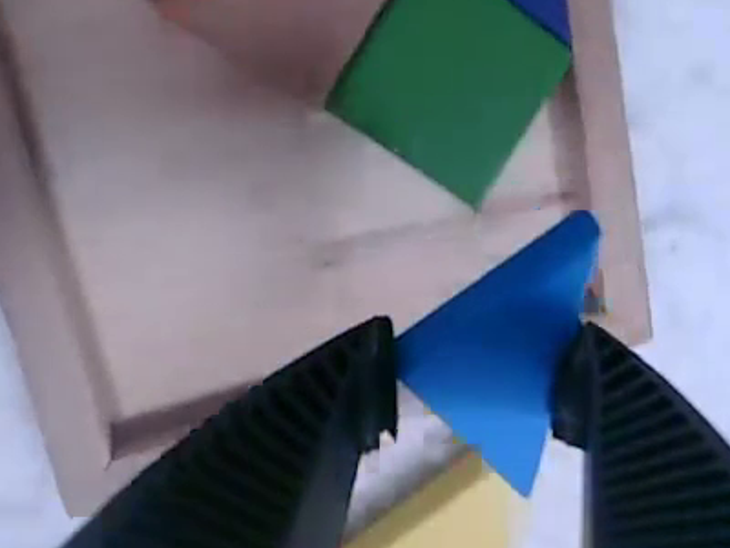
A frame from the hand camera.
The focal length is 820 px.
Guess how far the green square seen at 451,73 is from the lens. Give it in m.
0.149 m
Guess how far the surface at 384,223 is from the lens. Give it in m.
0.163 m
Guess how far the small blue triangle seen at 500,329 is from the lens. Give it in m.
0.122 m
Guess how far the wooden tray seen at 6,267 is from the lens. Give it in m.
0.147 m
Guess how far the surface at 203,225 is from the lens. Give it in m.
0.156 m
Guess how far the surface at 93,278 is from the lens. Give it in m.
0.155 m
